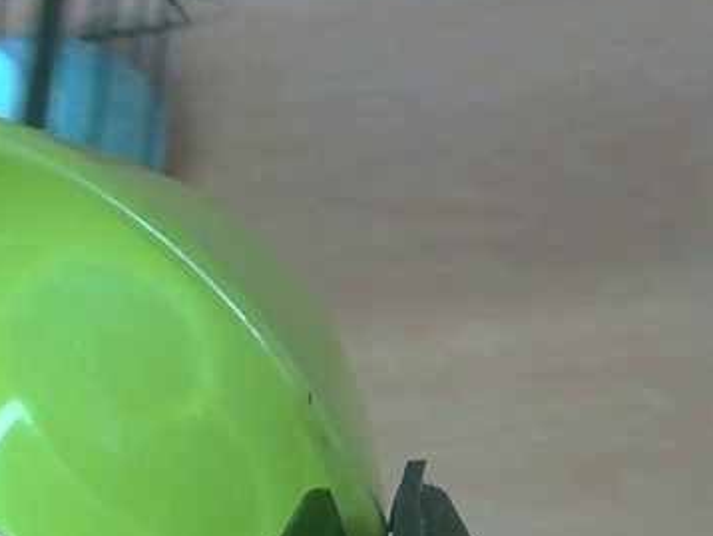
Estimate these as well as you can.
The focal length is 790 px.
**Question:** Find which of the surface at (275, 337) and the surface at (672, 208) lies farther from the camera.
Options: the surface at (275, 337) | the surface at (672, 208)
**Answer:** the surface at (672, 208)

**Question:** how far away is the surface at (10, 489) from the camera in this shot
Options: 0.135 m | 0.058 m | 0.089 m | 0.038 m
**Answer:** 0.135 m

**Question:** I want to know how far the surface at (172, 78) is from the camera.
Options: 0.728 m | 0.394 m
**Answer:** 0.394 m

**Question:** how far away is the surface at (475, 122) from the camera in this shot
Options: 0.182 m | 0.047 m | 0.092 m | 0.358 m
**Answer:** 0.358 m

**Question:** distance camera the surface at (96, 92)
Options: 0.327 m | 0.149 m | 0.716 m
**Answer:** 0.327 m

